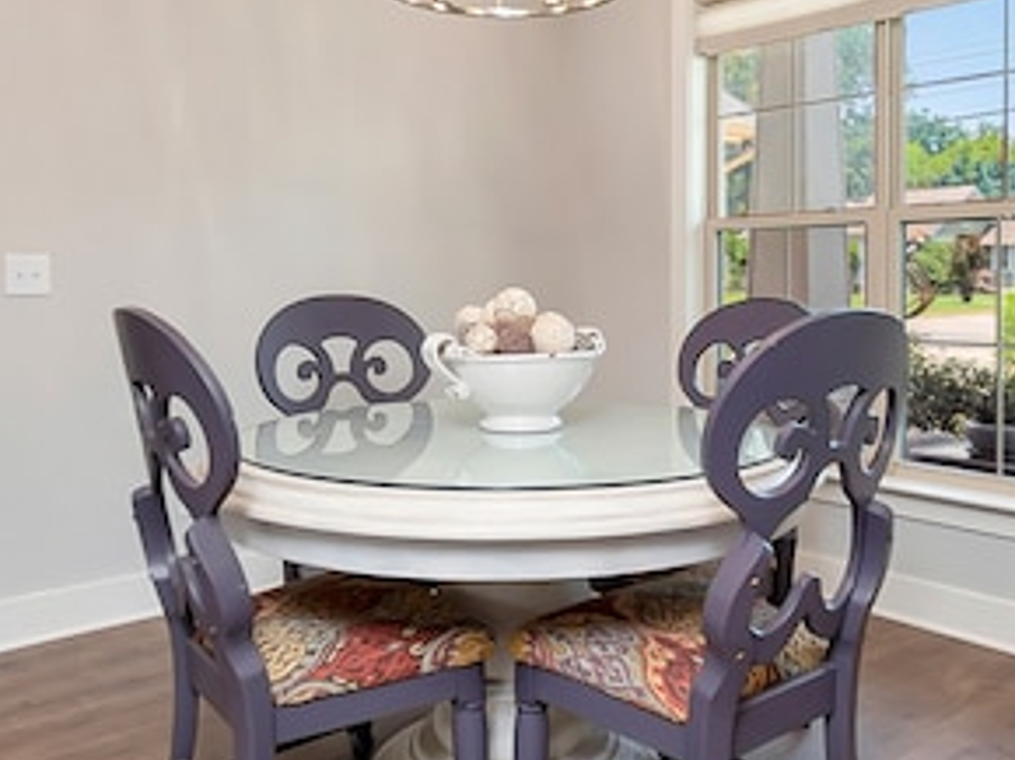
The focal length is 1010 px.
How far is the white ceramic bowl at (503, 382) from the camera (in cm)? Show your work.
Edges: (424, 354), (605, 348)
Physical span ≈ 37.9 cm
Span in pixels = sqrt((605 - 424)^2 + (354 - 348)^2) = 181 px
Distance = focal length * physical span / span in pixels = 1010 * 37.9 / 181 = 211.5 cm
